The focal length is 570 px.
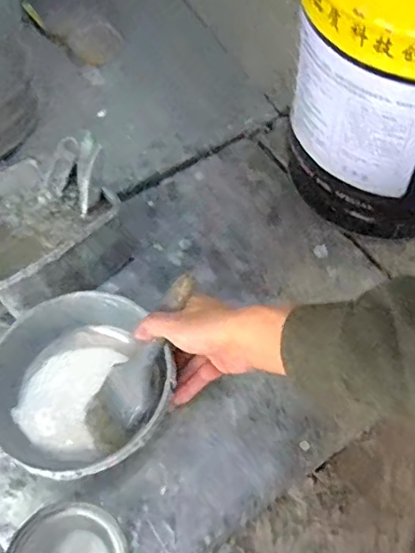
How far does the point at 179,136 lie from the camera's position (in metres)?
0.790

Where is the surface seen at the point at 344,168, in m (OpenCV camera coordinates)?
(0.151, -0.118, 0.611)

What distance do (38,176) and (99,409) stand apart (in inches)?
9.92

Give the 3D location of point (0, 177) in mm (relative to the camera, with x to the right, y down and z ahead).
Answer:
(-210, -102, 607)

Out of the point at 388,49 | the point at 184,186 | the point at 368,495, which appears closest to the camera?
the point at 388,49

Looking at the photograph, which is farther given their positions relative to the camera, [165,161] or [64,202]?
[165,161]

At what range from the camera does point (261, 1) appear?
99.3cm

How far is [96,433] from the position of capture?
1.815 feet

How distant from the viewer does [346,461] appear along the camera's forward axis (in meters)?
0.615

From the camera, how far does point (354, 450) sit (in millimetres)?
618

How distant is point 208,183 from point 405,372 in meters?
0.446

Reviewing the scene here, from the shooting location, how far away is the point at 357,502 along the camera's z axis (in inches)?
23.53

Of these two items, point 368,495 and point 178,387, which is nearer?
point 178,387

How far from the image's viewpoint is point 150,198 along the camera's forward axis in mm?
737

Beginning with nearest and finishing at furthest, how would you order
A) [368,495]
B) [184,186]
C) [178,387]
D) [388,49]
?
[388,49]
[178,387]
[368,495]
[184,186]

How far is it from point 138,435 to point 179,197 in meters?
0.328

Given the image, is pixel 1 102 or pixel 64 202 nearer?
pixel 64 202

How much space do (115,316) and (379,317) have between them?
0.961 ft

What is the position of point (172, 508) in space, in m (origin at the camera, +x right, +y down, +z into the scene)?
(-0.031, 0.218, 0.540)

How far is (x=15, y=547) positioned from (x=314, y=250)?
43.4 centimetres

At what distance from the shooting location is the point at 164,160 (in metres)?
0.783

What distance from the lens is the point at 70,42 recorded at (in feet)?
2.913

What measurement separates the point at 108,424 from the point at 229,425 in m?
0.120
